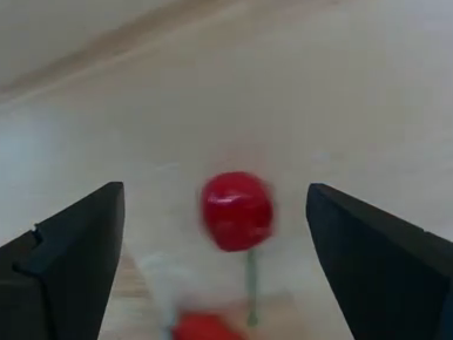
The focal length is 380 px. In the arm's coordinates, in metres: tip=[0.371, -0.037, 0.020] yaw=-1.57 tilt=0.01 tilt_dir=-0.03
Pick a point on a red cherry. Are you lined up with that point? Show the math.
Red cherry: pixel (237, 209)
Going straight down, the gripper lands at: (213, 173)
Gap right in the image ≈ 0.007 m
Gap up in the image ≈ -0.009 m
Image right, in the arm's axes = (cos(yaw), sin(yaw)) = (cos(-1.57), sin(-1.57)) = (0.001, -1.000)
Image up, in the arm's axes = (-sin(yaw), cos(yaw)) = (1.000, 0.001)
Move = gap right · image right + gap up · image up = 0.007 · (0.001, -1.000) + (-0.009) · (1.000, 0.001) = (-0.009, -0.007) m
Goal = tip + move = (0.371, -0.037) + (-0.009, -0.007) = (0.362, -0.044) m
Distance to move = √((-0.009)² + (-0.007)²) = 0.011 m
Lined up (within 0.02 m)? 0.011 < 0.02, so yes
